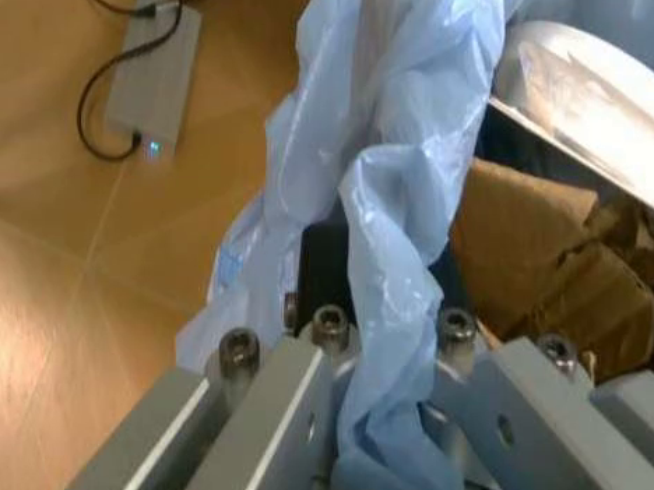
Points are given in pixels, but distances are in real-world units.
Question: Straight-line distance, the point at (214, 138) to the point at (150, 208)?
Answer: I get 0.182 m.

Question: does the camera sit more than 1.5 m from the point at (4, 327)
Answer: No

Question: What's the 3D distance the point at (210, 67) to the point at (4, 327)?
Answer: Just about 0.549 m.

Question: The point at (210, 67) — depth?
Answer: Approximately 1.016 m.

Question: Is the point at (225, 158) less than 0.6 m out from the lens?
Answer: No

